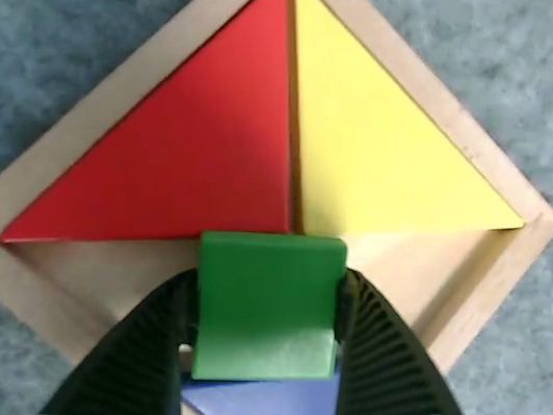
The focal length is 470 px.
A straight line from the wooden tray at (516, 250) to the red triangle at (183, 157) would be 101 mm long.
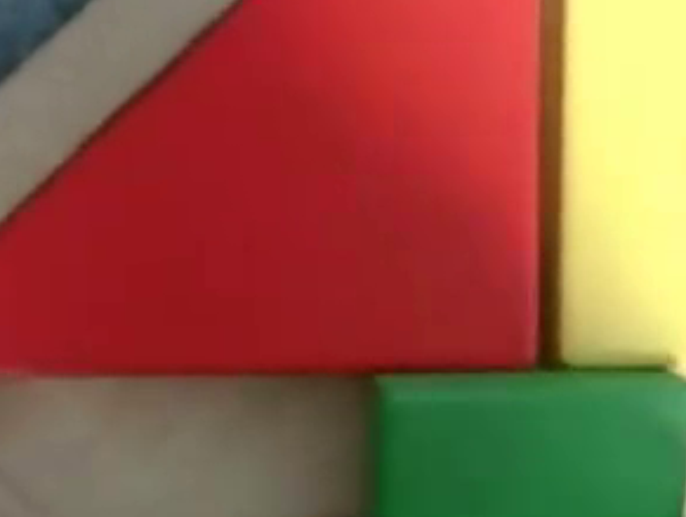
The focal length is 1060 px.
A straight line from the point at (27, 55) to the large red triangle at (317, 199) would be 34 mm long.
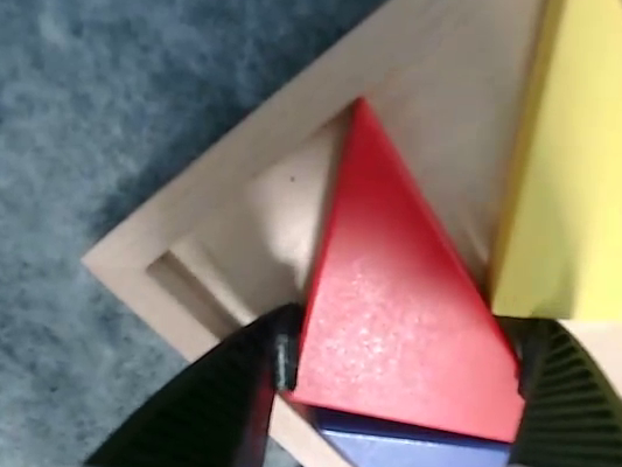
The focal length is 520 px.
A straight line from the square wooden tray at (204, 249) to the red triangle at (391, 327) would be 43 mm long.
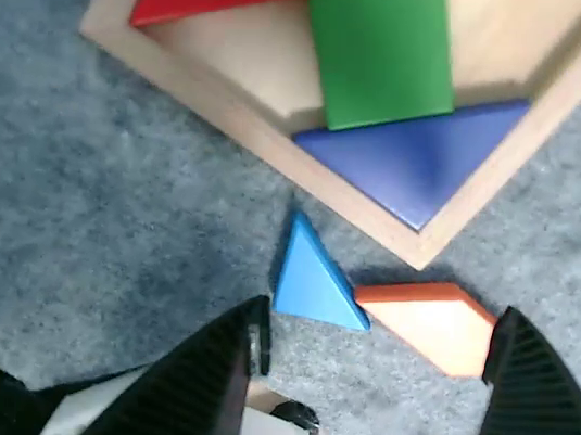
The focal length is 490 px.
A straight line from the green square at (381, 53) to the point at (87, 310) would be 131 mm long.
